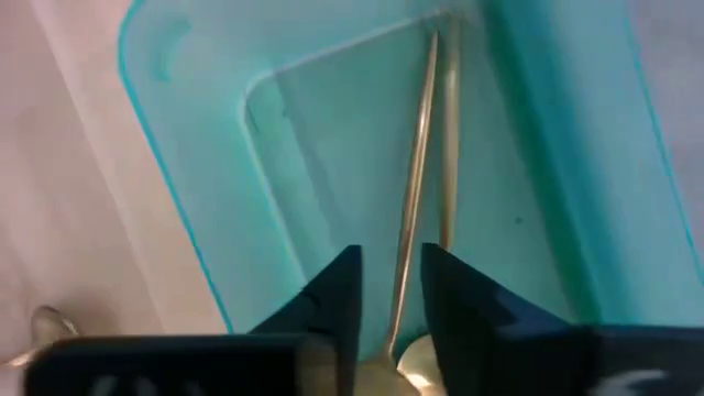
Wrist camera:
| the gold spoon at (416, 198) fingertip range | 57 mm. |
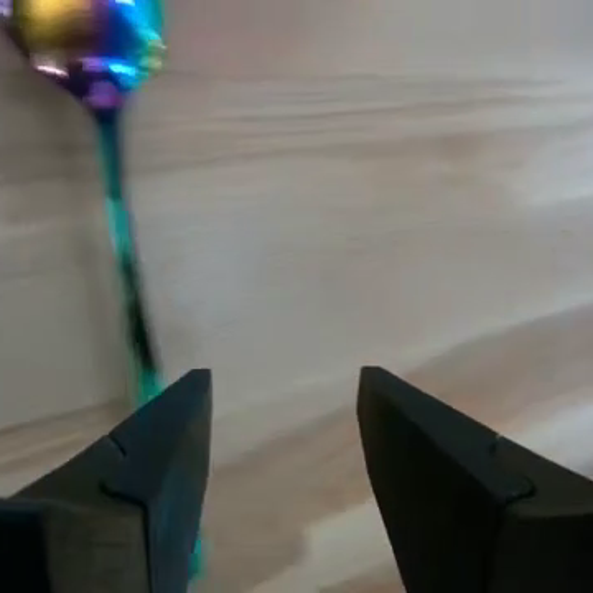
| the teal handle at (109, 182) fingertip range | 62 mm. |
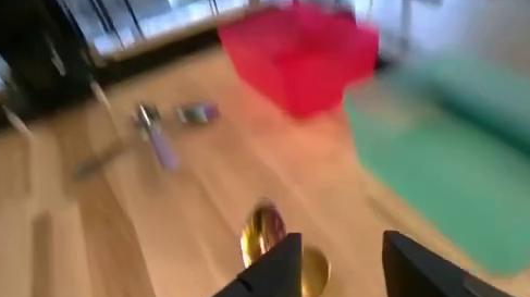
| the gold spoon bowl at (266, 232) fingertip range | 159 mm. |
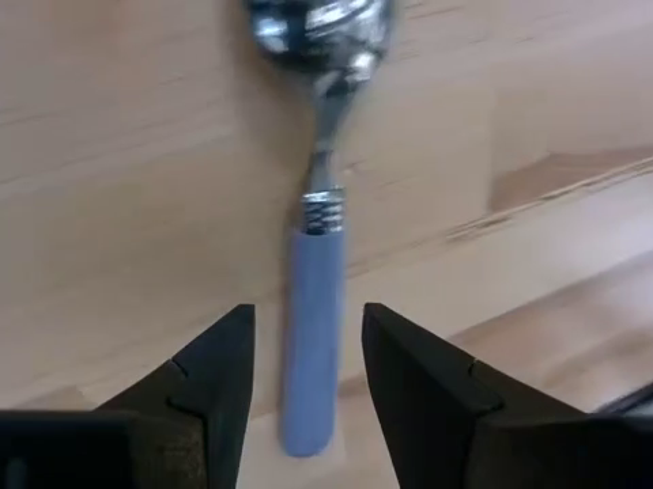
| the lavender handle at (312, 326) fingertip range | 6 mm. |
